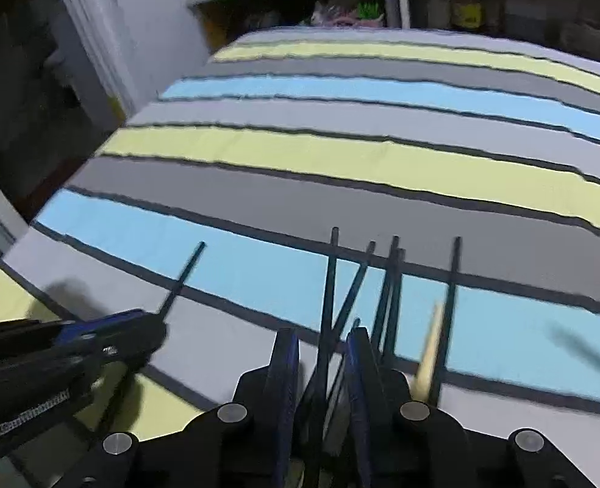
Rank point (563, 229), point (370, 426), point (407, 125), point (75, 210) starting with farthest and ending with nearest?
point (75, 210)
point (407, 125)
point (563, 229)
point (370, 426)

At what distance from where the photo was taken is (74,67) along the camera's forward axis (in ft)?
5.041

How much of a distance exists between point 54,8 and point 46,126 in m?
1.666

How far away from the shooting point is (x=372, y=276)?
0.616 ft

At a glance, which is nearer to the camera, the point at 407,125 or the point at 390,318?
the point at 390,318

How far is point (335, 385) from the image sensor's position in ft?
0.508

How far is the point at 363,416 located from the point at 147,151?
0.319m

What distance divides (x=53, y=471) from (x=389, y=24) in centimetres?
118.9

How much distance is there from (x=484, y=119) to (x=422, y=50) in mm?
157

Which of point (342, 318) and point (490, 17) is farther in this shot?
point (490, 17)

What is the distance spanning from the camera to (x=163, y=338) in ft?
0.617

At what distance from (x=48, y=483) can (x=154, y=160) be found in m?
0.270

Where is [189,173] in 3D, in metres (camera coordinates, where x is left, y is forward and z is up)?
(0.087, 0.286, 0.056)

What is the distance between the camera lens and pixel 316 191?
238 millimetres

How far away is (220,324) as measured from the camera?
7.47 inches

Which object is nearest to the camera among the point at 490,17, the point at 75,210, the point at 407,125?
the point at 407,125

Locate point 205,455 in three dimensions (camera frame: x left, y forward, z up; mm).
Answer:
(19, 65, -42)

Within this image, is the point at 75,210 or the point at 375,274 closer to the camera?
the point at 375,274

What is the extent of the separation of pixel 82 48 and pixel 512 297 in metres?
1.909

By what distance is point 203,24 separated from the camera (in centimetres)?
118.5

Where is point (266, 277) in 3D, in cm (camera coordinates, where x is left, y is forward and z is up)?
(1.8, 20.3, -1.8)

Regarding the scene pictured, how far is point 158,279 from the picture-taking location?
0.724 feet

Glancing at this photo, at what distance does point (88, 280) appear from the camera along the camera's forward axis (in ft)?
0.771
